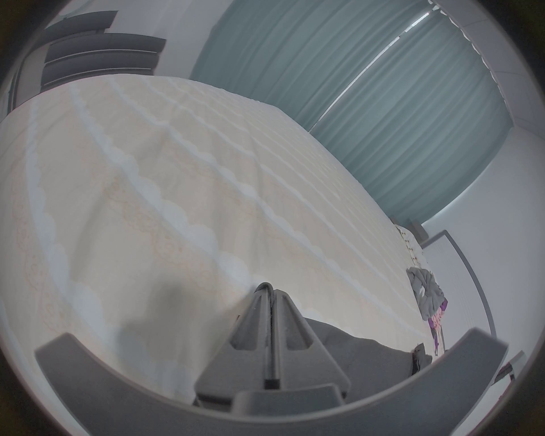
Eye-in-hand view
Compute the depth of the surface at (269, 167) in camera coordinates. (in cm) Roughly is fine. ~22cm
Does the camera see the surface at (361, 280) from a shorter distance than the surface at (329, 272)? True or false? false
How much extra distance from the camera does the surface at (364, 274) have compared with the surface at (317, 276)? (in cm) Roughly is fine. ~7cm
As seen in the photo, which lies farther from the camera: the surface at (173, 299) or the surface at (334, 178)? the surface at (334, 178)
